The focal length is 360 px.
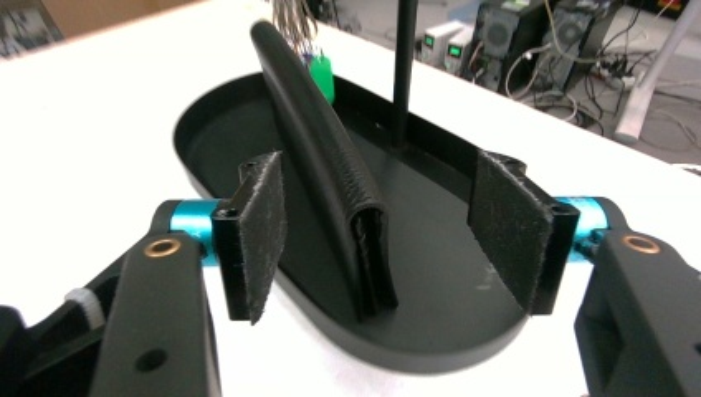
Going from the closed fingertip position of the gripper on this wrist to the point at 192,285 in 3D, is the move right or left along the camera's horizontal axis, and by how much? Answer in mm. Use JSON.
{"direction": "left", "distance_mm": 35}

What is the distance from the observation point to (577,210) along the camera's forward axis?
0.246 ft

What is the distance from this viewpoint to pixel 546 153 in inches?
11.54

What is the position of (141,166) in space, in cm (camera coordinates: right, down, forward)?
(-16.9, -2.6, 29.0)

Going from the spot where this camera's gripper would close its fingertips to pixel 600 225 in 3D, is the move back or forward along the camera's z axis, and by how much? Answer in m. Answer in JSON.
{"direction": "back", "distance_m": 0.033}

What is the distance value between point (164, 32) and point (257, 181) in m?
0.51

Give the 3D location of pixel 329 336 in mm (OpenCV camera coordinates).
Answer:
(-10, 71, 183)

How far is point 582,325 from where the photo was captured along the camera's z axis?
0.08 m

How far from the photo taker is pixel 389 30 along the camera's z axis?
2.08 m

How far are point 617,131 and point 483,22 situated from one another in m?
0.62

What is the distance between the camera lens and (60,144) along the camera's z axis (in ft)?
1.03

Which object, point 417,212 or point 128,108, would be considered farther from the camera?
point 128,108

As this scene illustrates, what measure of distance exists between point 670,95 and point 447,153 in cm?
181.8

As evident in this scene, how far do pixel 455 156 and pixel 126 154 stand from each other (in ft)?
0.88

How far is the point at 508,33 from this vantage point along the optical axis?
1320mm

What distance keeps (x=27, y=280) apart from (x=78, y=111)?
0.665ft

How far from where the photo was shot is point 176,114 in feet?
1.12

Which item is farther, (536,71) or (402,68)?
(536,71)

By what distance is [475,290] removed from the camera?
20.3cm

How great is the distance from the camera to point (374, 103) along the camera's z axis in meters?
0.29

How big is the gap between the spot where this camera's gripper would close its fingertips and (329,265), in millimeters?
112

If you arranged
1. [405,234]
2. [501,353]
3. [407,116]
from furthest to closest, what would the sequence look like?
[407,116], [405,234], [501,353]

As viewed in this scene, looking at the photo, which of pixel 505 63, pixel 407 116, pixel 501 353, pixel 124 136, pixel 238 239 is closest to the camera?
pixel 238 239

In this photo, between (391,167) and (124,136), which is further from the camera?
(124,136)

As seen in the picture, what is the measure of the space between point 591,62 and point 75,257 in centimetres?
186.1

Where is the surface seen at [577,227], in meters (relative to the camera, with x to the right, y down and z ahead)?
(0.051, 0.007, 0.080)

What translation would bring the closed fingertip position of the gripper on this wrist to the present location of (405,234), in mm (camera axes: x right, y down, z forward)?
(27, 17, 120)
